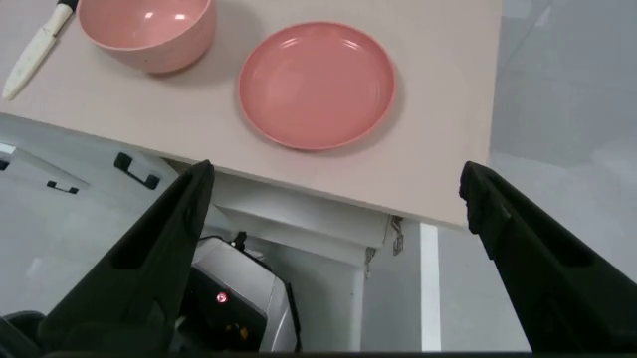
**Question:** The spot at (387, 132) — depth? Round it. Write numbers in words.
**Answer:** Thirty-four centimetres

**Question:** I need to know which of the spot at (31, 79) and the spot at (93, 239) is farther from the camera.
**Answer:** The spot at (93, 239)

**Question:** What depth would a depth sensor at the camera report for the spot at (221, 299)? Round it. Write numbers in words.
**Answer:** Eighty-four centimetres

